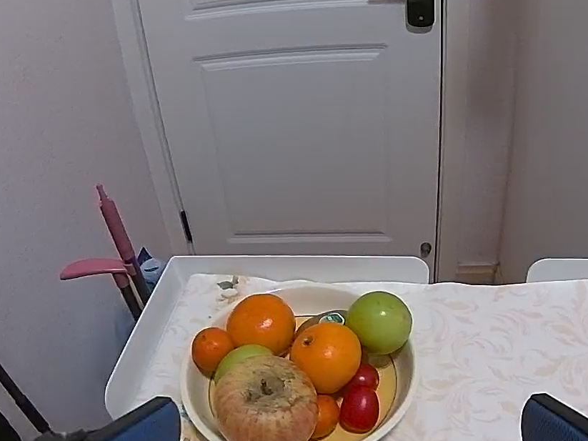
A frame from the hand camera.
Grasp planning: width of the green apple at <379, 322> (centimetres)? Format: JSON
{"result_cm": 4.8}
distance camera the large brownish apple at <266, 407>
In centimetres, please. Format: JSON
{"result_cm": 33.4}
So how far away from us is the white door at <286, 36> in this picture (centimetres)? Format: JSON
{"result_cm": 120.4}
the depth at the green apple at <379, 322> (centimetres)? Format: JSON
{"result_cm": 42.4}
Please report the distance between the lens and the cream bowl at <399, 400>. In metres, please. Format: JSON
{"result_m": 0.419}
